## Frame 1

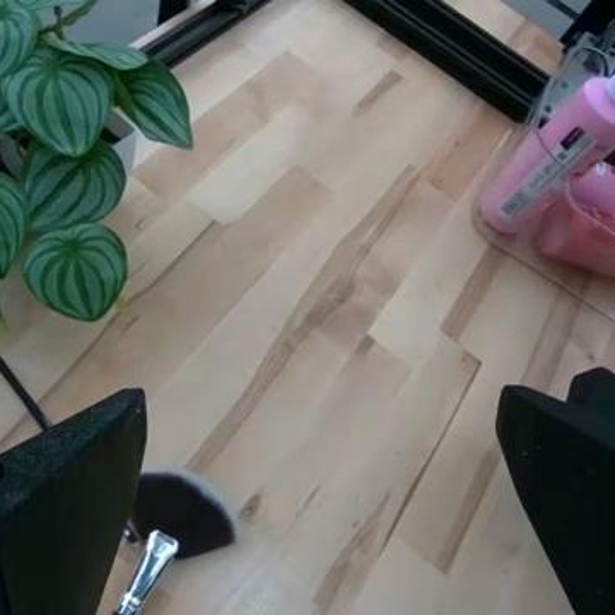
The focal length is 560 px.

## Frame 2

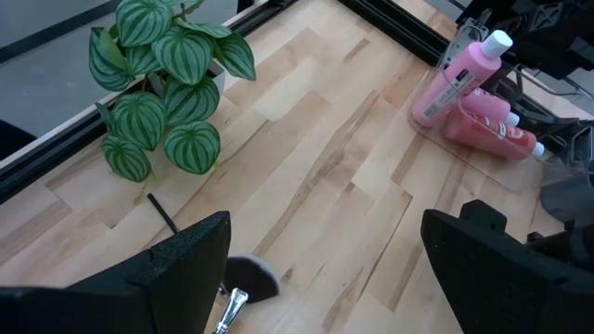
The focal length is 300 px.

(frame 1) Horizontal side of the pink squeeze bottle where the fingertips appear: left
